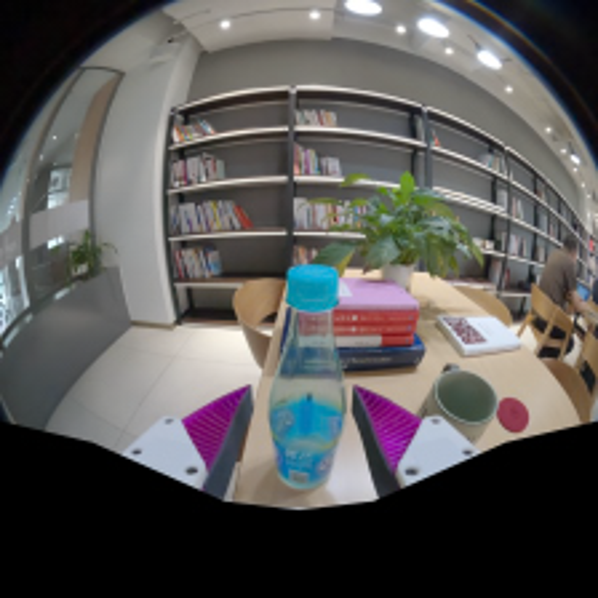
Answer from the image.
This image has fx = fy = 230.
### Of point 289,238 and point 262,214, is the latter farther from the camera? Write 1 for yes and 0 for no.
1

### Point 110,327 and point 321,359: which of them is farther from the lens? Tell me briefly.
Point 110,327, I'd say.

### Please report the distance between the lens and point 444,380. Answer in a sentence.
Its depth is about 0.23 m.

